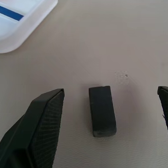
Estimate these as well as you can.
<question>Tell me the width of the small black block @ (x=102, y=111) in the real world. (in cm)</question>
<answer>Approx. 1.6 centimeters.</answer>
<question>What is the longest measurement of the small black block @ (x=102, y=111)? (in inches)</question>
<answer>Approx. 1.3 inches.</answer>
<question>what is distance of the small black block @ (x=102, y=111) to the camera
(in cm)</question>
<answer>Approx. 11.7 centimeters.</answer>
